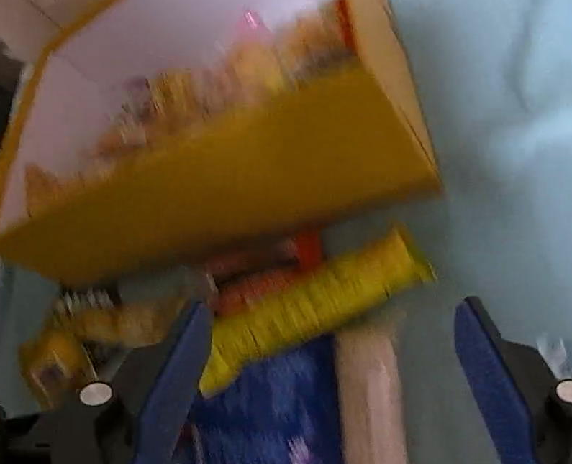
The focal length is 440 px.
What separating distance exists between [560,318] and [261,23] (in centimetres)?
23.8

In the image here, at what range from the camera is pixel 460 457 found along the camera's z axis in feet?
0.61

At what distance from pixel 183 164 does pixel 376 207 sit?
11.5 centimetres

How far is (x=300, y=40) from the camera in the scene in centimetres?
23.5

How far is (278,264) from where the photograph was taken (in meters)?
0.26

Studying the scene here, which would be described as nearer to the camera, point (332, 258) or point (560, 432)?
point (560, 432)

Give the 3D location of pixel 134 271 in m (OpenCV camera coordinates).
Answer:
(-0.117, 0.032, 0.329)

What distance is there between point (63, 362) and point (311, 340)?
0.21m

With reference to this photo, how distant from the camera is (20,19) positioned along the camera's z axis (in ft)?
1.37

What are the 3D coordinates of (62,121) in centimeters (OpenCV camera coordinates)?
(-22.7, -10.5, 39.5)

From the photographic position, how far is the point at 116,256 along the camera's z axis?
296mm

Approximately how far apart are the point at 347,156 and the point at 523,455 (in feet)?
0.51

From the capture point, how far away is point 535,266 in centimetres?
19.6

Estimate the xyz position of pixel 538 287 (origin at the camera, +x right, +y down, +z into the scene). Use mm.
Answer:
(123, 30, 192)

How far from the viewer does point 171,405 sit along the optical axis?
3.41 inches

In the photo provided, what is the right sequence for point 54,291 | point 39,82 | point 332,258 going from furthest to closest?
point 54,291 > point 39,82 > point 332,258

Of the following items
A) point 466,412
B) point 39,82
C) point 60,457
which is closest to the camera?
point 60,457

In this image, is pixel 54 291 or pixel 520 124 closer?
pixel 520 124

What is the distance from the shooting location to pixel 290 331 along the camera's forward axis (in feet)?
0.72

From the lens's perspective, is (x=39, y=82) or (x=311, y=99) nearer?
(x=311, y=99)

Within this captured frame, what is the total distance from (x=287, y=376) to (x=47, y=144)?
1.039 ft

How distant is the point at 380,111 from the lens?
0.17 metres

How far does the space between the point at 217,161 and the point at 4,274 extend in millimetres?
420
